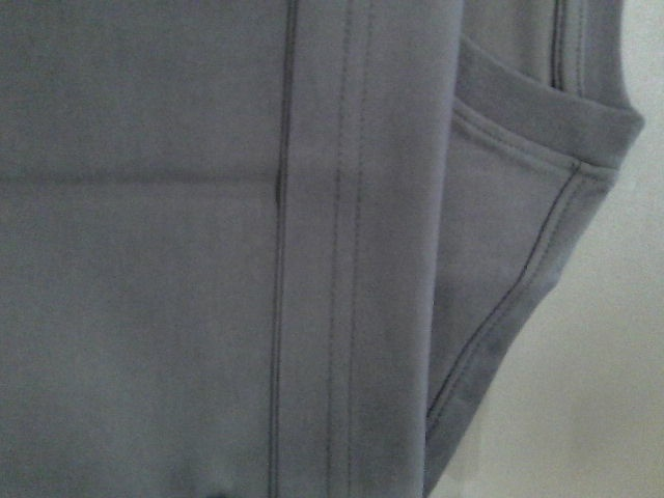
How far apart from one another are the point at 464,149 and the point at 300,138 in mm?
51

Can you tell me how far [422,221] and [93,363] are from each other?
0.100 meters

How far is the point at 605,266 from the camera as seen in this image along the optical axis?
0.163 meters

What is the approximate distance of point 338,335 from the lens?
0.141m

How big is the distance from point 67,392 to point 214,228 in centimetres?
5.9

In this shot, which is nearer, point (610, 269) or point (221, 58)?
point (221, 58)

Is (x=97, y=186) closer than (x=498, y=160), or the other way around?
(x=97, y=186)

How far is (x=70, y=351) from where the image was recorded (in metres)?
0.129

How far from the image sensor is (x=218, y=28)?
127 millimetres

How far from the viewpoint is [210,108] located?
5.06 inches

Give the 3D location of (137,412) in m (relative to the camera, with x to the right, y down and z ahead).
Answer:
(-0.055, 0.046, 0.135)

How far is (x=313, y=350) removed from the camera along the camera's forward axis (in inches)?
5.52

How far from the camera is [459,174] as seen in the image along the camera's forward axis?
14.7 centimetres

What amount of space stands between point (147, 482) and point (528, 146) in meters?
0.152

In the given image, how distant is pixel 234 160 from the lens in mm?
131

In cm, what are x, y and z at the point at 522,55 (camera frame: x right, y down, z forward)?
(5.8, -5.9, 14.7)

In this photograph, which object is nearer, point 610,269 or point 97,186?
point 97,186

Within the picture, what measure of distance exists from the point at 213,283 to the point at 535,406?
11.5cm

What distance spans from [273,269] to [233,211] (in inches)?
0.77

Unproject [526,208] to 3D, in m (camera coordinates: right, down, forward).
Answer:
(0.061, -0.013, 0.152)

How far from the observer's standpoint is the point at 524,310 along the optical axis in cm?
15.5
